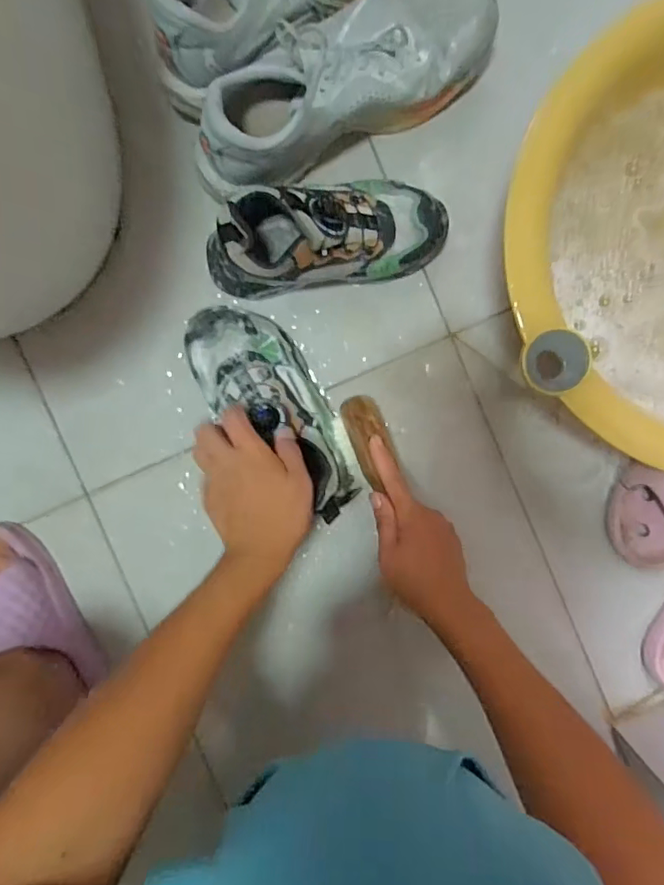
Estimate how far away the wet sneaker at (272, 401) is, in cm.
50.4
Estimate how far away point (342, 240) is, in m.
0.447
